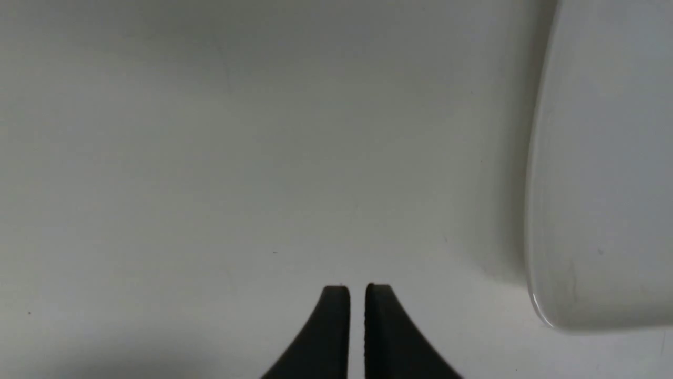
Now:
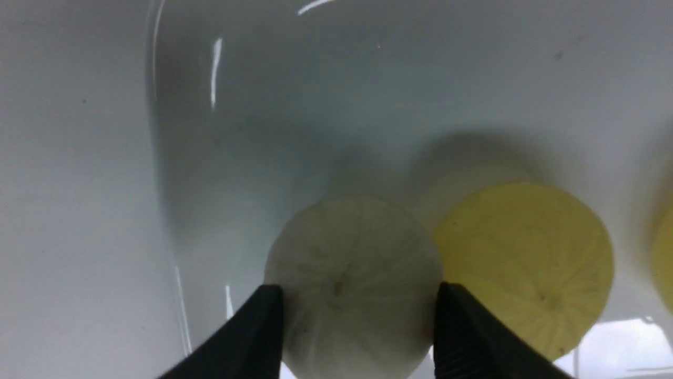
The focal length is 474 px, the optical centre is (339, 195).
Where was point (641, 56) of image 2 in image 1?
out of view
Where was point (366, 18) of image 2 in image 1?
out of view
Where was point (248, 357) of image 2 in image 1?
on the gripper
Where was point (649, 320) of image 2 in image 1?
out of view
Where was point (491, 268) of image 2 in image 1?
out of view
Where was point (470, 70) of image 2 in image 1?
out of view
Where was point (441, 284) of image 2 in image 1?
on the gripper
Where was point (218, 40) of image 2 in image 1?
out of view
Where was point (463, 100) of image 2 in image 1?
out of view
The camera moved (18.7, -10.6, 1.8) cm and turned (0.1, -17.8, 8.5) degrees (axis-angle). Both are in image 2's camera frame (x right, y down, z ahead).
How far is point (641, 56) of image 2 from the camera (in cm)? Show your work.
In image 1: out of view, so can't triangulate
Depth ≈ 14.7 cm
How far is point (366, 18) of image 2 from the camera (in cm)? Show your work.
In image 1: out of view, so can't triangulate
Depth ≈ 14.0 cm
